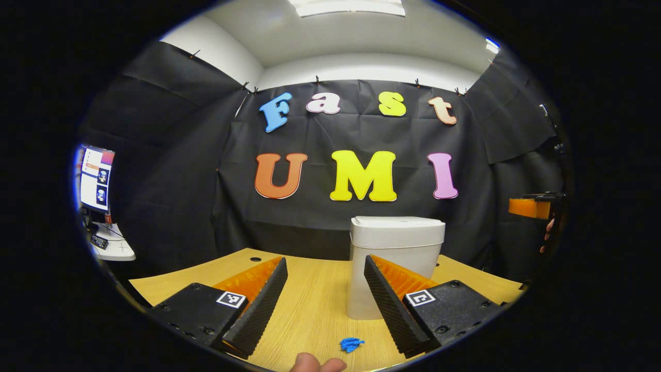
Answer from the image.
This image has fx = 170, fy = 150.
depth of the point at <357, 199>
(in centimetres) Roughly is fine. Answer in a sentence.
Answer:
In this image, the depth of the point at <357, 199> is roughly 80 cm.
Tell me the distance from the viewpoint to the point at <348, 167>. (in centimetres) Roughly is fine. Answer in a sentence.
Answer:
In this image, the depth of the point at <348, 167> is roughly 83 cm.
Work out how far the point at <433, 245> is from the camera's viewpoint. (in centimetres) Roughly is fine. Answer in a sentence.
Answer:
The point at <433, 245> appears at a camera distance of 24 cm.
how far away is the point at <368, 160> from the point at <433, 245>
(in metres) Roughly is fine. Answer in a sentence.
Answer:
Going straight from the point at <433, 245> to the point at <368, 160> covers 0.65 m.
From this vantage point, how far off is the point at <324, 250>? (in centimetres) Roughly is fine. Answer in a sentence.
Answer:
The point at <324, 250> has a depth from the camera of 75 cm.
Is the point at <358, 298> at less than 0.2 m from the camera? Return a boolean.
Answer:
False
